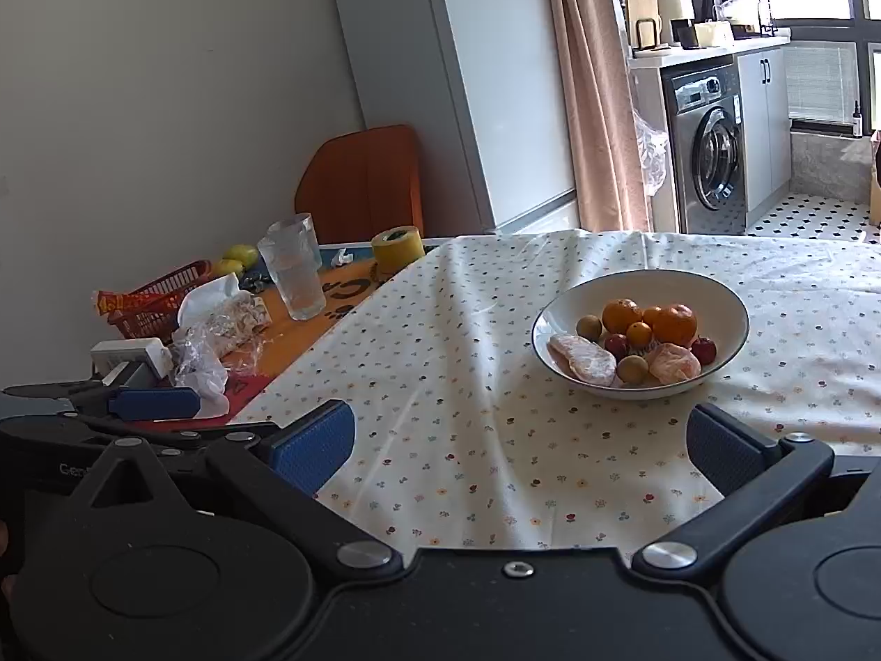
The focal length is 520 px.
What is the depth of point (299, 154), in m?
1.48
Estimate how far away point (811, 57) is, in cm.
241.2
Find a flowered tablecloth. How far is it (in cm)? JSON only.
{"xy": [476, 378], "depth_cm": 49.5}
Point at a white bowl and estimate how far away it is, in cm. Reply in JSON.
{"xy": [726, 301], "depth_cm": 48.8}
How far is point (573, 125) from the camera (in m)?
1.46
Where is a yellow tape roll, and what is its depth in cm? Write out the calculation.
Position in the image: (399, 251)
Endpoints: (374, 258), (421, 243)
Apparent span = sqrt((421 - 374)**2 + (258 - 243)**2) = 49 px
Real span ~ 8.0 cm
Depth = focal length * real span / apparent span = 520 * 8.0 / 49 = 84.9 cm
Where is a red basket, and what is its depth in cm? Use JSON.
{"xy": [162, 298], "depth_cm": 71.6}
